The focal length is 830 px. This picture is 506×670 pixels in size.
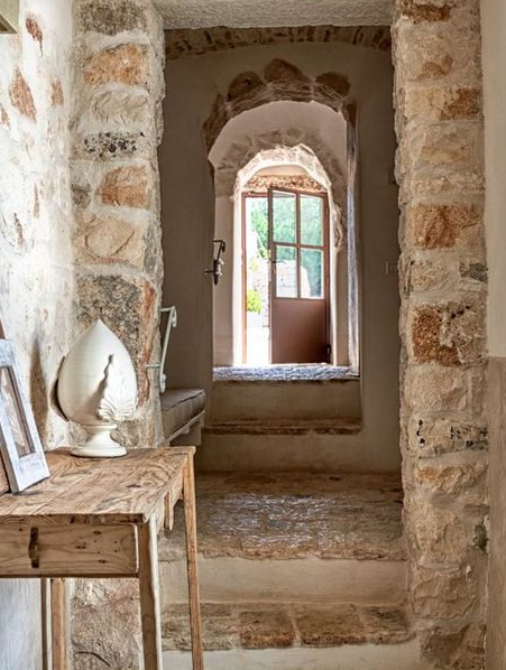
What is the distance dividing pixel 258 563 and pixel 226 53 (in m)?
2.76

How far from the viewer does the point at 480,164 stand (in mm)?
2524

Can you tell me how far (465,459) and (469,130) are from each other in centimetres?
100

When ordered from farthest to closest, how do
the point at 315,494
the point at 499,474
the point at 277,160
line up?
1. the point at 277,160
2. the point at 315,494
3. the point at 499,474

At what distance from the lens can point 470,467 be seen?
2.50 meters

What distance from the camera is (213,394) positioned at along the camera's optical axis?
4849 mm

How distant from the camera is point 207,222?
15.7ft

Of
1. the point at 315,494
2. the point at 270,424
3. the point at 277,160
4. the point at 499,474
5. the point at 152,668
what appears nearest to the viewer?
the point at 152,668

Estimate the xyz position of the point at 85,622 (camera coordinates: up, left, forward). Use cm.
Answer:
(-87, 51, 248)

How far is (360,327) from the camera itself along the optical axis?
4.34 m

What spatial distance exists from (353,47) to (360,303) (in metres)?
1.29

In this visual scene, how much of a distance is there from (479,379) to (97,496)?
4.68ft

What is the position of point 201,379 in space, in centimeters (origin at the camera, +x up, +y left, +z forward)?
(-25, 29, 465)

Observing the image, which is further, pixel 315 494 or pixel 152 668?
pixel 315 494

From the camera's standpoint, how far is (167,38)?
161 inches

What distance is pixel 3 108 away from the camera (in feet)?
6.46

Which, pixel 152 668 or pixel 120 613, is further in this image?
pixel 120 613

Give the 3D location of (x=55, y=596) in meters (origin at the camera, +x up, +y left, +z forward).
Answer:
(-0.69, 0.52, 2.17)

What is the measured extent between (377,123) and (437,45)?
1.77 meters

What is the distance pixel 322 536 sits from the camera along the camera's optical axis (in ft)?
9.36

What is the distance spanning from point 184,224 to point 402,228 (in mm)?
2134

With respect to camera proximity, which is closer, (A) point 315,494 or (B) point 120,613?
(B) point 120,613

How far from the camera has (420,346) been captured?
8.33ft
